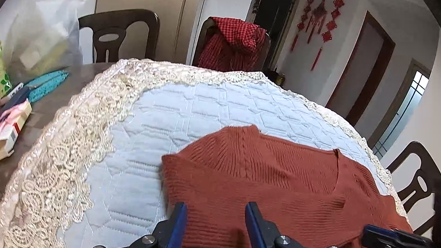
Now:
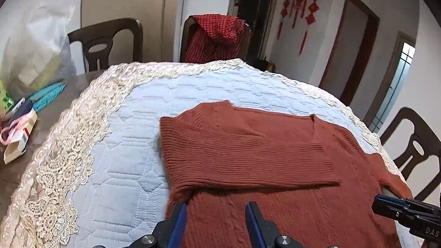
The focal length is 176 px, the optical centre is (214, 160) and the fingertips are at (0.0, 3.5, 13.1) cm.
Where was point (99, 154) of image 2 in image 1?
[98, 182]
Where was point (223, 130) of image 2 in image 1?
[251, 167]
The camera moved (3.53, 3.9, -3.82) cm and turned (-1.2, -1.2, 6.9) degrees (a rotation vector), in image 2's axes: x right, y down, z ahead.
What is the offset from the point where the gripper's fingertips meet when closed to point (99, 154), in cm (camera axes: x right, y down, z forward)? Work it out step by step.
In image 1: (98, 182)
Lens distortion: too large to triangulate
Depth ≈ 18.7 cm
Right of the camera ≈ -14.4 cm
Down from the camera ≈ -0.7 cm
From the fingertips = (right, down, depth) − fingertips = (-14.4, -0.7, 18.7) − (0.0, 3.5, 13.1) = (-14.4, -4.2, 5.6) cm
Would the fingertips close on that exact spot? no
